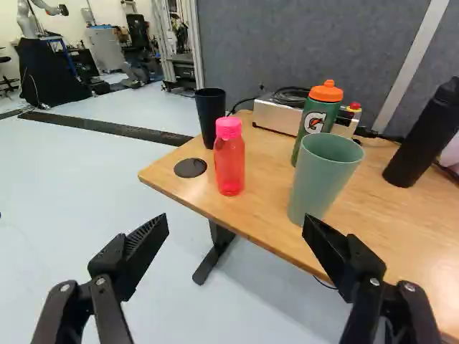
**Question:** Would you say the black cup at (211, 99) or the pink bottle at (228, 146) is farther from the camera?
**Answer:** The black cup lies farther out.

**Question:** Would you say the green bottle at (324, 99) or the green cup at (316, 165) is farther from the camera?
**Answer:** The green bottle lies farther out.

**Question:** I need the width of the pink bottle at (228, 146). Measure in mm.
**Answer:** Something like 60 mm.

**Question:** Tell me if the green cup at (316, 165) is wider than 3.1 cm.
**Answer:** yep

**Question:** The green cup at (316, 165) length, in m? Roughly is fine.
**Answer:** 0.17 m end to end.

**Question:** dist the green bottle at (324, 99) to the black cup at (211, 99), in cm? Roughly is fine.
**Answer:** It comes to 27 cm.

